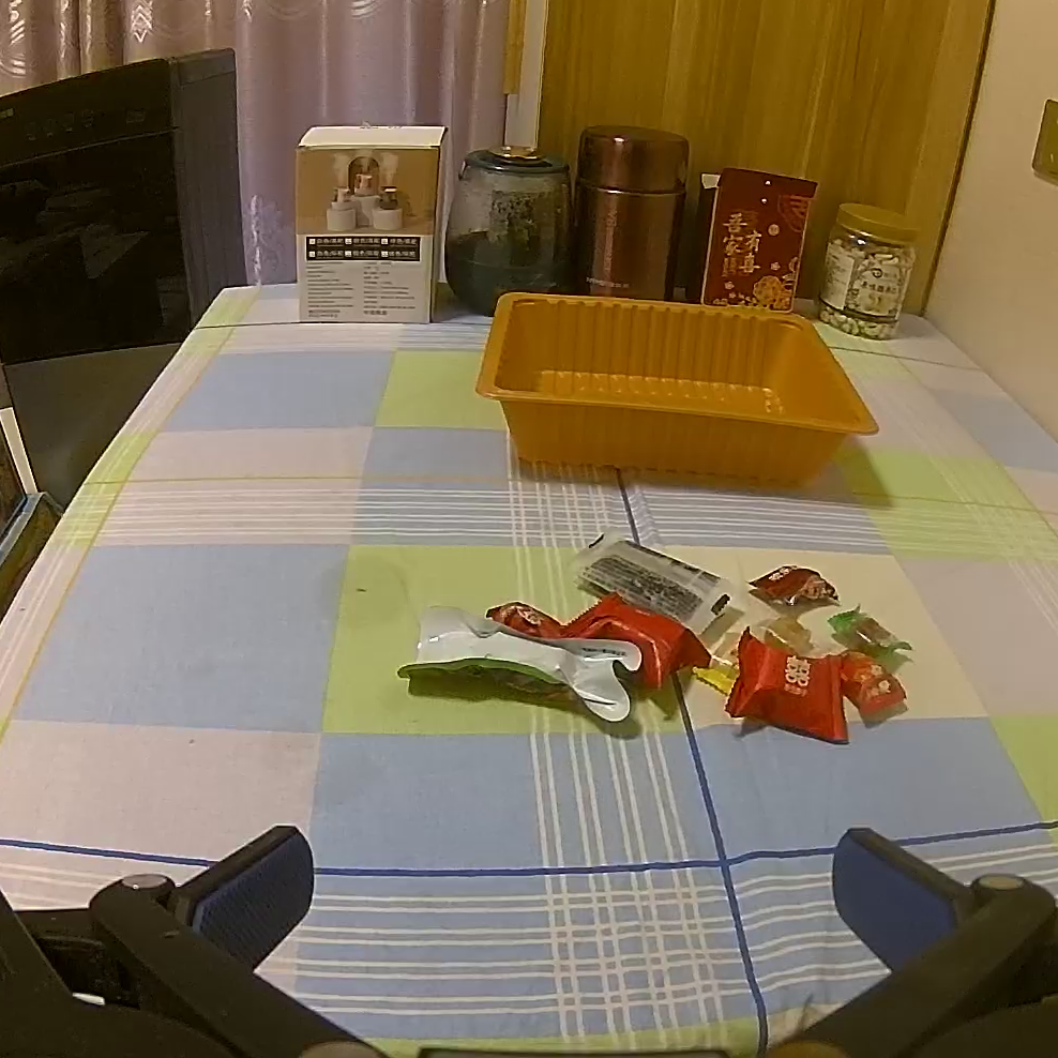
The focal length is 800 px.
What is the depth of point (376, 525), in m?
0.484
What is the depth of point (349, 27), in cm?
119.7
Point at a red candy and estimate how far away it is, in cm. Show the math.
Pixel: (783, 690)
Endpoints: (783, 728), (801, 656)
Size in pixels = sqrt((801 - 783)**2 + (728 - 656)**2) = 74 px
True size ~ 3.6 cm
Distance from the camera = focal length * true size / size in pixels = 800 * 3.6 / 74 = 38.9 cm
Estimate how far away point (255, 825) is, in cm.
31.9
